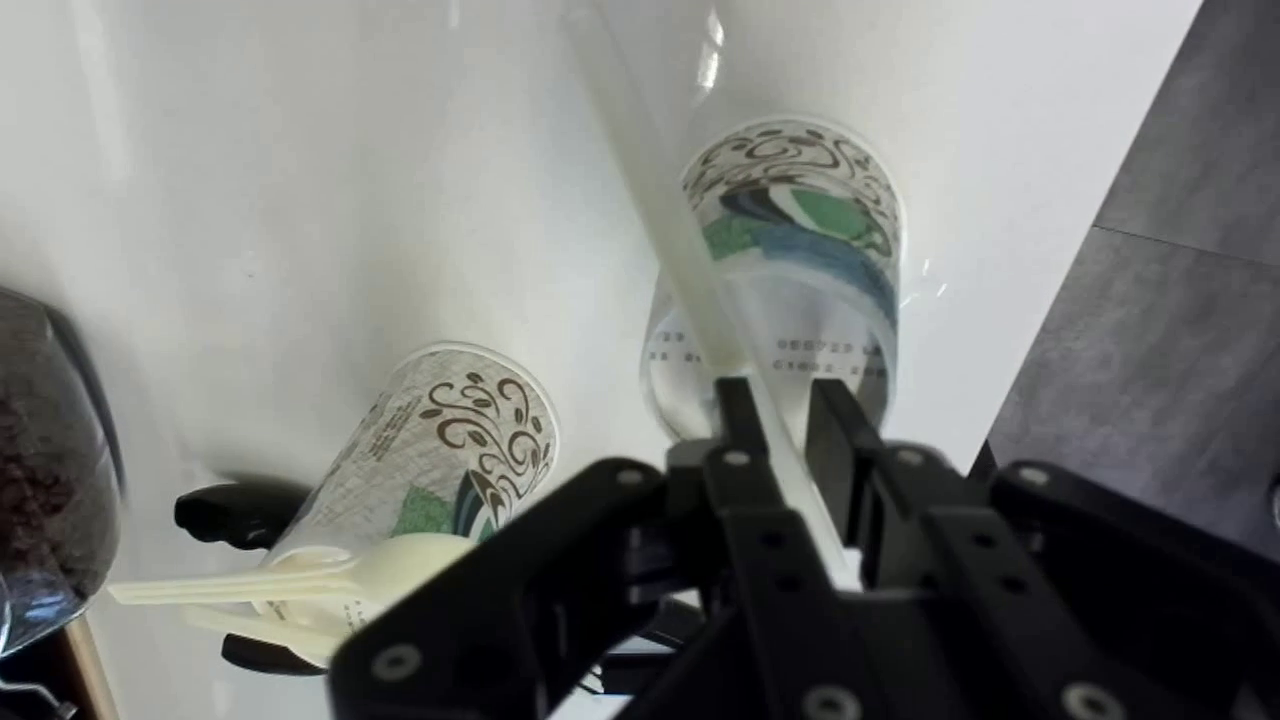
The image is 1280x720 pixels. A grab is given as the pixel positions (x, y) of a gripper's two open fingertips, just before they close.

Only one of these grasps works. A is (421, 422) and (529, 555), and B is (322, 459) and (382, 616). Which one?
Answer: B

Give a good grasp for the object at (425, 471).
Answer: [[303, 468], [371, 624]]

